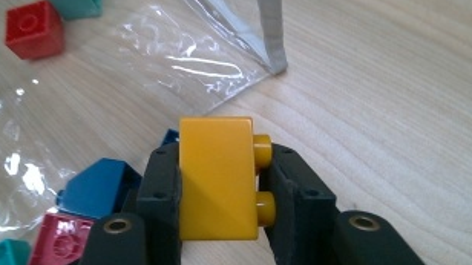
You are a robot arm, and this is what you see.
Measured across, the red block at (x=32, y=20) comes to 3.6 centimetres.
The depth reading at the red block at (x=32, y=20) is 22.8 centimetres.
